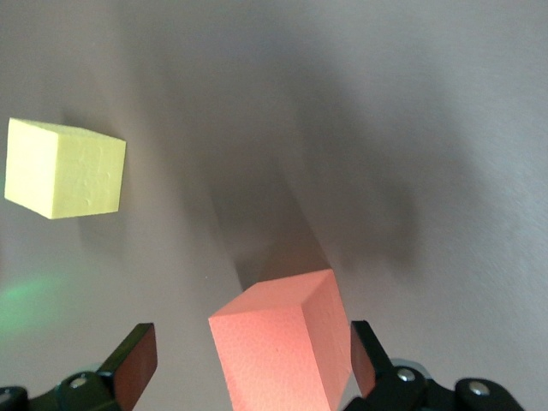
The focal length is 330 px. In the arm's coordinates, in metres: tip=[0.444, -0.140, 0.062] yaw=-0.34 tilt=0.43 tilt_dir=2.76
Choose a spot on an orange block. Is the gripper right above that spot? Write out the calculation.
Orange block: at (284, 351)
Spot straight below the gripper: (262, 320)
Gap right in the picture ≈ 0.013 m
Gap up in the picture ≈ -0.016 m
Picture right, in the arm's axes = (cos(yaw), sin(yaw)) = (cos(-0.34), sin(-0.34)) = (0.943, -0.333)
Picture up, in the arm's axes = (-sin(yaw), cos(yaw)) = (0.333, 0.943)
Move = gap right · picture right + gap up · picture up = 0.013 · (0.943, -0.333) + (-0.016) · (0.333, 0.943) = (0.007, -0.019) m
New position = tip + move = (0.444, -0.140) + (0.007, -0.019) = (0.451, -0.159) m
Length of the move = √(0.007² + (-0.019)²) = 0.02025 m
Lined up (within 0.02 m)? 0.02025 ≥ 0.02, so no
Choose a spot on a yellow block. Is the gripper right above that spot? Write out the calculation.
Yellow block: at (65, 168)
Spot straight below the gripper: (262, 320)
Gap right in the picture ≈ -0.166 m
Gap up in the picture ≈ 0.081 m
Picture right, in the arm's axes = (cos(yaw), sin(yaw)) = (cos(-0.34), sin(-0.34)) = (0.943, -0.333)
Picture up, in the arm's axes = (-sin(yaw), cos(yaw)) = (0.333, 0.943)
Move = gap right · picture right + gap up · picture up = -0.166 · (0.943, -0.333) + 0.081 · (0.333, 0.943) = (-0.130, 0.132) m
New position = tip + move = (0.444, -0.140) + (-0.130, 0.132) = (0.314, -0.008) m
Length of the move = √((-0.130)² + 0.132²) = 0.185 m
Lined up (within 0.02 m)? 0.185 ≥ 0.02, so no
